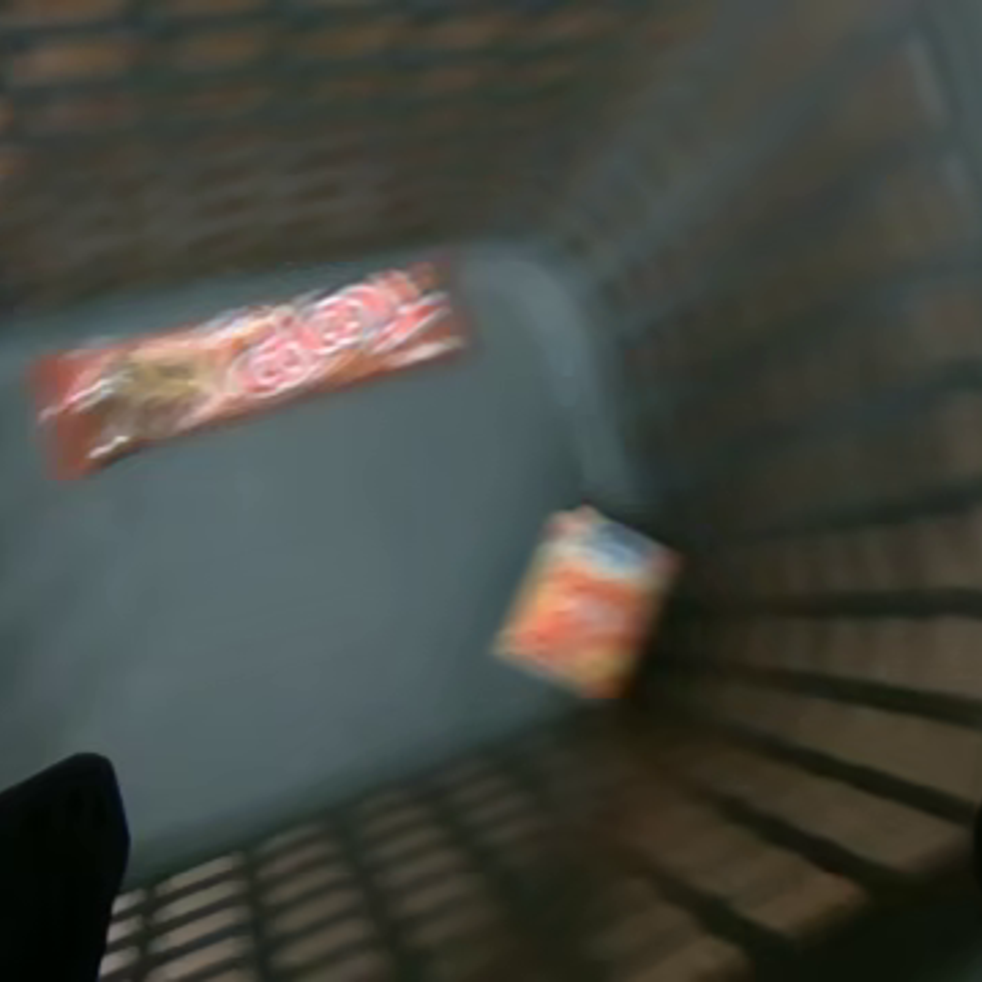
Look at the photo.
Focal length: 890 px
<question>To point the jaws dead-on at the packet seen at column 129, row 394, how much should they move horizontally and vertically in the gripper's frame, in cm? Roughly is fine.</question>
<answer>left by 17, then down by 5</answer>
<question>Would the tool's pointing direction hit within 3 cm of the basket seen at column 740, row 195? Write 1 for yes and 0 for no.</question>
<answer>0</answer>
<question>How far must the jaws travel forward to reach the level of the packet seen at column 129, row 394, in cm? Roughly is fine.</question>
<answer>27</answer>
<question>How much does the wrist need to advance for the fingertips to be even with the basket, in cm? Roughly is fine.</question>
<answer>27</answer>
